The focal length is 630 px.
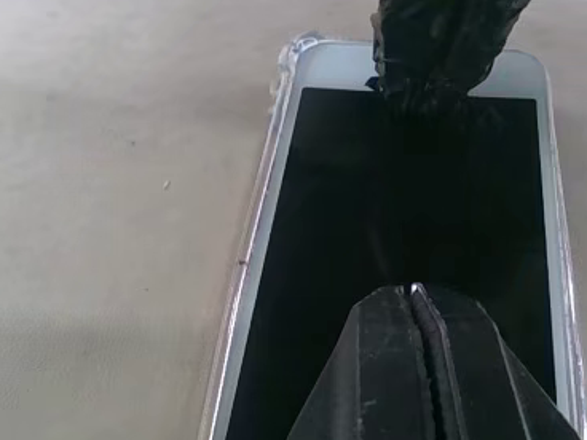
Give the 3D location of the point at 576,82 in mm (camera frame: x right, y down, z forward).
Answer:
(71, -35, 156)

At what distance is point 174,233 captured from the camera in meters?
0.132

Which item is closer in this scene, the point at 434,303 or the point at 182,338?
the point at 434,303

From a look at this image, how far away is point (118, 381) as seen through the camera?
0.370ft

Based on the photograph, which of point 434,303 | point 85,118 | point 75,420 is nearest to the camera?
point 434,303

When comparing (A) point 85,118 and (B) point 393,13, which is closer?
(B) point 393,13

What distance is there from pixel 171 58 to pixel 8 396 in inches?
3.53

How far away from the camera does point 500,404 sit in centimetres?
6.1

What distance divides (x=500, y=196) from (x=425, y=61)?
0.031 m

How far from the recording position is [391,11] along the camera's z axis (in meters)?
0.110

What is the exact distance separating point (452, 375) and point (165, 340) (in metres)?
0.066

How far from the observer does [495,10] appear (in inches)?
4.11

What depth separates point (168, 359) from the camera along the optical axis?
115mm

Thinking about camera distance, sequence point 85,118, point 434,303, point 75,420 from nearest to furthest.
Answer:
point 434,303, point 75,420, point 85,118

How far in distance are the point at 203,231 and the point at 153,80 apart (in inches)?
1.87

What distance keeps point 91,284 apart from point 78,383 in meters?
0.021

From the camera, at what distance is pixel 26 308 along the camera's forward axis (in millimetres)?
122

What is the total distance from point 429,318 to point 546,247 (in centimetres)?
5.7

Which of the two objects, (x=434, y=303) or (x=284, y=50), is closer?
(x=434, y=303)

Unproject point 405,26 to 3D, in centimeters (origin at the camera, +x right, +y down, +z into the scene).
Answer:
(2.0, -3.3, 11.1)

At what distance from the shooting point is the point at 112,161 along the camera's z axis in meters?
0.144

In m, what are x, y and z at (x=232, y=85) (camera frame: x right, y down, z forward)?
(-0.014, -0.032, 0.157)

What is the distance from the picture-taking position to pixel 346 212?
0.124m
